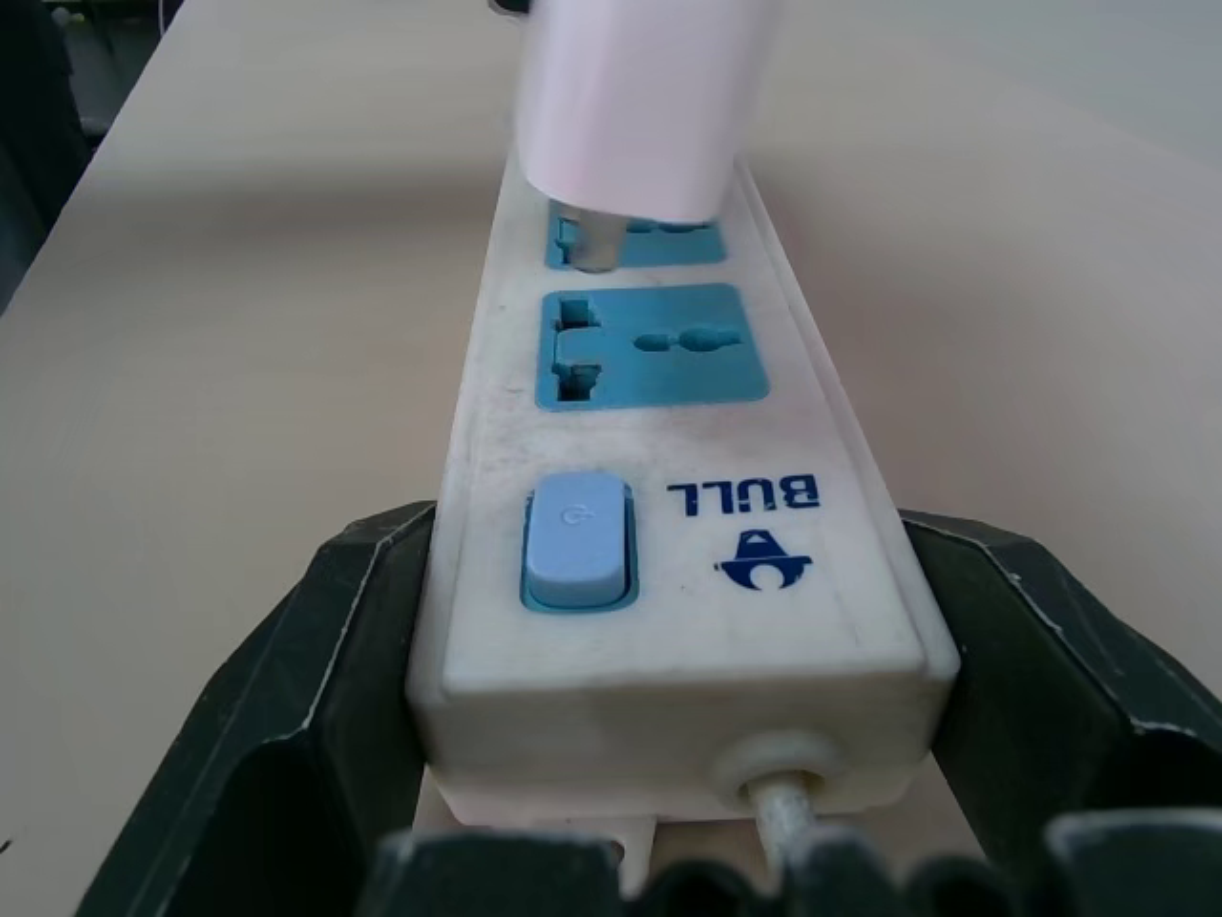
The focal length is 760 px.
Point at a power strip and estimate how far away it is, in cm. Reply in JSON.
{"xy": [766, 639], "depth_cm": 7.4}
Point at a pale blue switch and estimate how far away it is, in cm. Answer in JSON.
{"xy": [579, 507], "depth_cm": 8.3}
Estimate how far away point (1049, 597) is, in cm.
6.7
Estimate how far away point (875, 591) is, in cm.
7.6
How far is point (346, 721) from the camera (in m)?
0.060
